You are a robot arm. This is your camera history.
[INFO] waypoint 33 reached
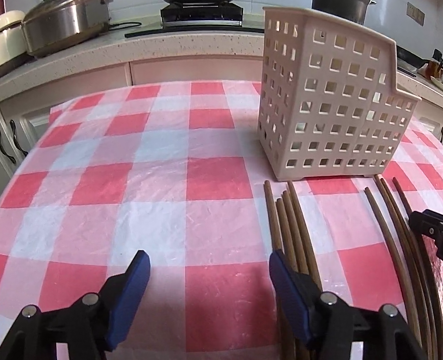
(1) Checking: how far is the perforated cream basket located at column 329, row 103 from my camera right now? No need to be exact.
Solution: 15 centimetres
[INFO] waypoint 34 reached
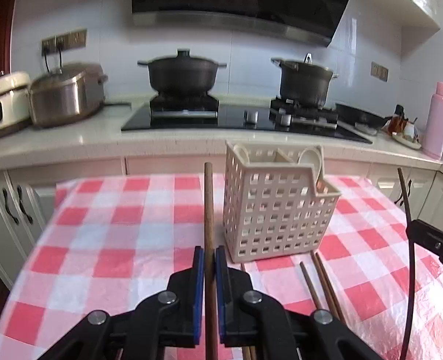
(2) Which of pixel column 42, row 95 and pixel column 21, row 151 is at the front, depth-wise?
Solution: pixel column 21, row 151
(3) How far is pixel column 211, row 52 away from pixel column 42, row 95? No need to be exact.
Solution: 73 centimetres
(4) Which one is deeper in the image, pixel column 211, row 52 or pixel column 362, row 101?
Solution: pixel column 362, row 101
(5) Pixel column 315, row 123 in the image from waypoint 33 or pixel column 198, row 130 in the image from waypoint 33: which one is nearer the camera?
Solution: pixel column 315, row 123 in the image from waypoint 33
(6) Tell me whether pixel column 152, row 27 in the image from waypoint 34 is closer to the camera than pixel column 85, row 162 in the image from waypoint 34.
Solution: nope
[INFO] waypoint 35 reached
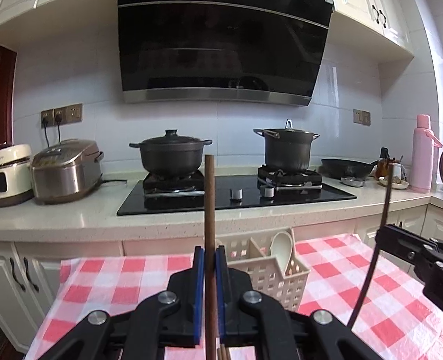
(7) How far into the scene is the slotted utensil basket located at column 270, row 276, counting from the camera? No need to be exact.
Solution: 29 centimetres
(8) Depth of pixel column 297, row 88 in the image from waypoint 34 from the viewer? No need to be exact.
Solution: 74 centimetres
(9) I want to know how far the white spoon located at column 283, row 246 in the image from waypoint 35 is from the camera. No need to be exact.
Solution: 36 centimetres
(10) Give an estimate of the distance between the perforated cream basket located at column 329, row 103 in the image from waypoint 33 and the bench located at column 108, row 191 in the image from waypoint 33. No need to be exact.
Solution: 20 centimetres
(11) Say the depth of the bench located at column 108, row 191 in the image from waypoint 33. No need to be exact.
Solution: 19 centimetres
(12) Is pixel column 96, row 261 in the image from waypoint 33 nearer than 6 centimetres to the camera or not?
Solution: nope
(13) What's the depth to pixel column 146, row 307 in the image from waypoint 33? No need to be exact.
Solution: 12 centimetres
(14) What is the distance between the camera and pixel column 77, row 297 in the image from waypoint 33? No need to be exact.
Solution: 12 centimetres
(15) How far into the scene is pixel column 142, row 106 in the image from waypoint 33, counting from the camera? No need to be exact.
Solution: 33 centimetres
